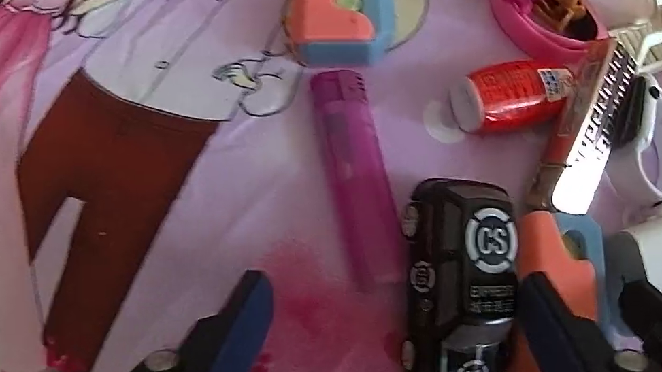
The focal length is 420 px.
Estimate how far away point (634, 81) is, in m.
0.156
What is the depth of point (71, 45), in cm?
14.7
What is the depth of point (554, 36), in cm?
17.0
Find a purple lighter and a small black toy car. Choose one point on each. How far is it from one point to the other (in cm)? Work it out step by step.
Purple lighter: at (358, 179), depth: about 14.1 cm
Small black toy car: at (456, 225), depth: about 11.8 cm
Gap in the image plane: about 3.2 cm
Depth gap = 14.1 - 11.8 = 2.3 cm
Distance = sqrt(gap in the image plane^2 + depth gap^2) = sqrt(3.2^2 + 2.3^2) = 3.9 cm
